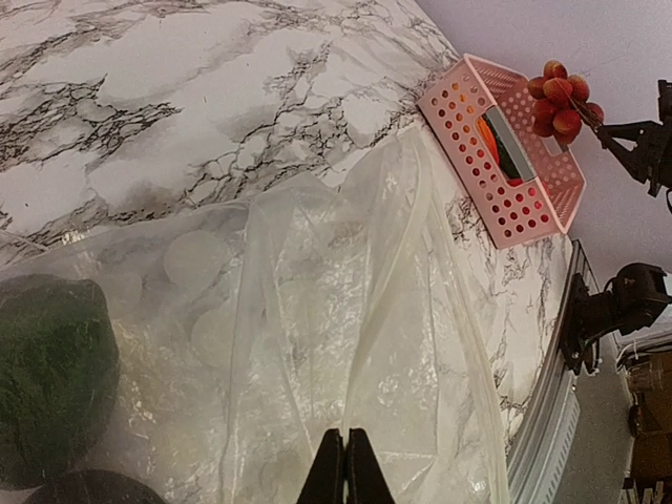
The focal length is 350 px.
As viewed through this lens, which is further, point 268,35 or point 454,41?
point 454,41

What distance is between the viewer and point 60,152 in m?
0.143

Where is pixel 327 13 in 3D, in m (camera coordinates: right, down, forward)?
(-0.018, -0.280, 0.337)

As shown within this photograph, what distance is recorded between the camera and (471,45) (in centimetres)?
56.2

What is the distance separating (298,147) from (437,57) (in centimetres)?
37.7

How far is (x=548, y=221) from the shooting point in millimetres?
310

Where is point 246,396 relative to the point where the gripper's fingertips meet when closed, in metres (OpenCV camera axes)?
(-0.051, 0.018, 0.076)

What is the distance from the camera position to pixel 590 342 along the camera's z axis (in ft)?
1.409

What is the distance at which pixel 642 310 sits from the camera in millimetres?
357

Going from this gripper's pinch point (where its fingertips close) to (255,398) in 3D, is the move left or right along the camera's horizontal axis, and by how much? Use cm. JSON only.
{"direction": "left", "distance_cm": 4.6}

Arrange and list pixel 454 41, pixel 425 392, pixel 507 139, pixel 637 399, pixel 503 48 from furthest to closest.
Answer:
pixel 637 399, pixel 454 41, pixel 503 48, pixel 507 139, pixel 425 392

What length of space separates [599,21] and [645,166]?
33.8cm

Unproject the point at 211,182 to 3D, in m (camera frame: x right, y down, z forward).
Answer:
(-0.077, -0.045, 0.195)

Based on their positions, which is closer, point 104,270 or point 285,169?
point 104,270

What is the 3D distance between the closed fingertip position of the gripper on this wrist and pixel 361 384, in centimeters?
12.3

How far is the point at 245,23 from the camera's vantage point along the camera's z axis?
25.5 centimetres

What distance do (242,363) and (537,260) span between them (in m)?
0.416

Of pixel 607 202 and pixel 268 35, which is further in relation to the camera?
pixel 607 202

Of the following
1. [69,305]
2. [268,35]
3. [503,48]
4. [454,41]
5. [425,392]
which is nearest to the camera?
[69,305]

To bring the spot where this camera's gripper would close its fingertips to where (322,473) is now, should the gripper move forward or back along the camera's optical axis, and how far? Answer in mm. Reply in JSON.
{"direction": "back", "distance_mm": 24}

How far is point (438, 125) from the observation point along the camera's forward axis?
1.173ft

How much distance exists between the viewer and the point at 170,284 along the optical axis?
0.163 m

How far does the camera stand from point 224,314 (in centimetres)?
17.5

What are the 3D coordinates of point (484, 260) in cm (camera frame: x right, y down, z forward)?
(14.5, 0.2, 34.4)

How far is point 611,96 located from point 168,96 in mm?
661

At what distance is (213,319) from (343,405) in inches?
3.62

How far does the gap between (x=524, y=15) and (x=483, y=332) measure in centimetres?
56.9
